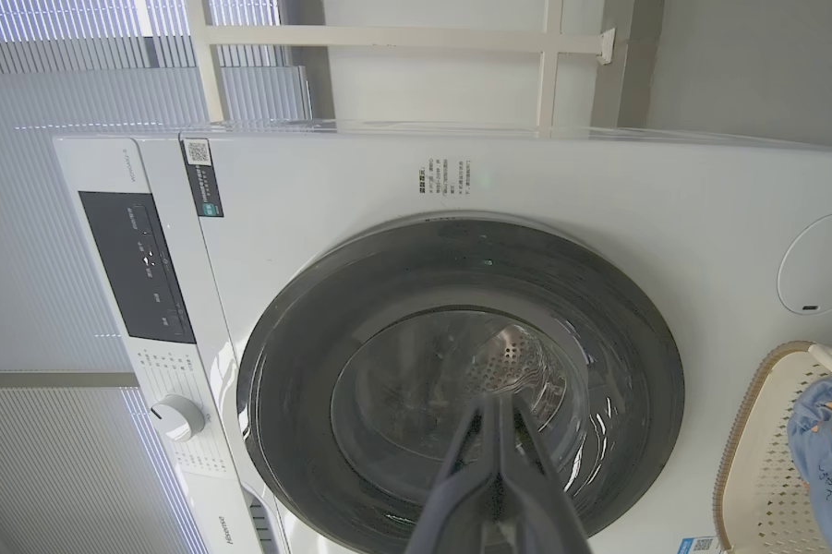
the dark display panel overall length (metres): 0.148
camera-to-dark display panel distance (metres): 0.431
